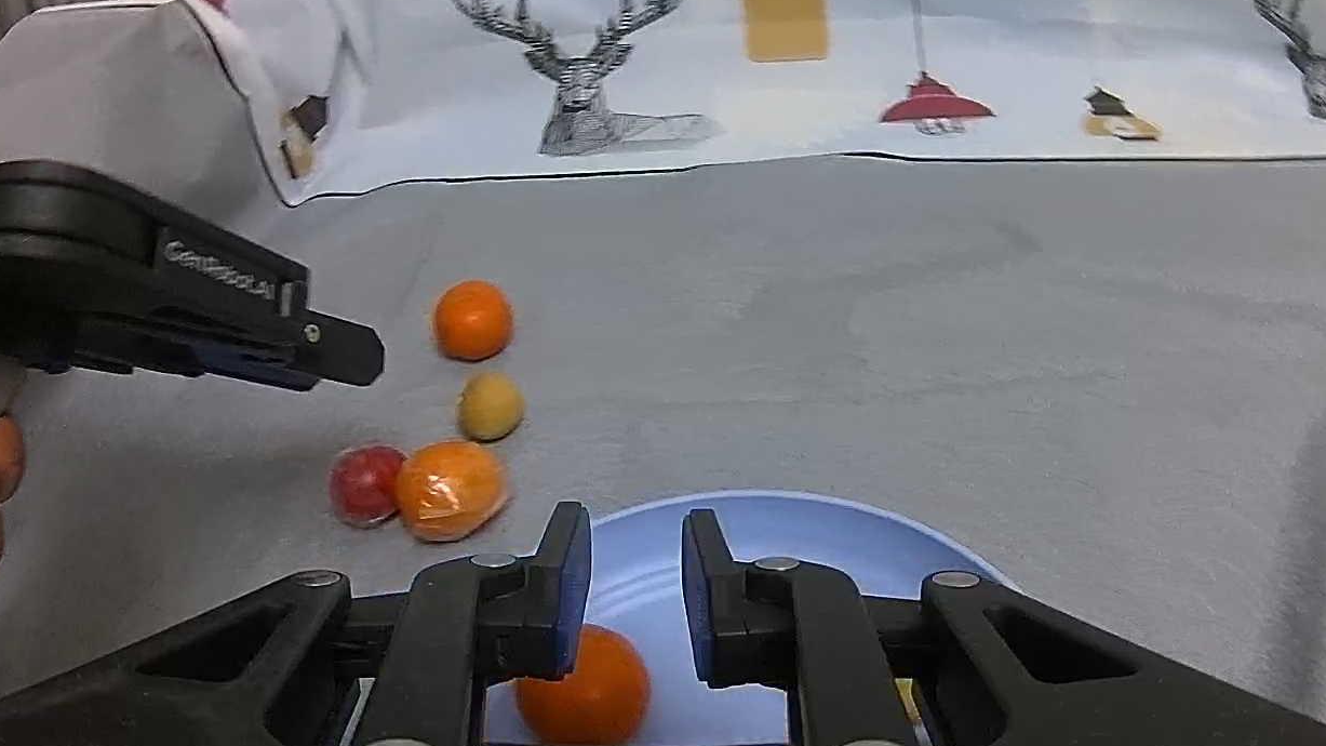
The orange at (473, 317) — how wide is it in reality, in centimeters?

About 3.8 centimeters.

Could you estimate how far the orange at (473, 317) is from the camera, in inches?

About 14.4 inches.

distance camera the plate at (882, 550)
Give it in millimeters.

About 243 millimeters.

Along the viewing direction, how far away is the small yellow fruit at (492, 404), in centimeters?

About 32.7 centimeters.

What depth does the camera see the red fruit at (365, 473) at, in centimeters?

About 29.1 centimeters.

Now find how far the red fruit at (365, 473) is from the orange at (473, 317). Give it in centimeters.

About 10.0 centimeters.

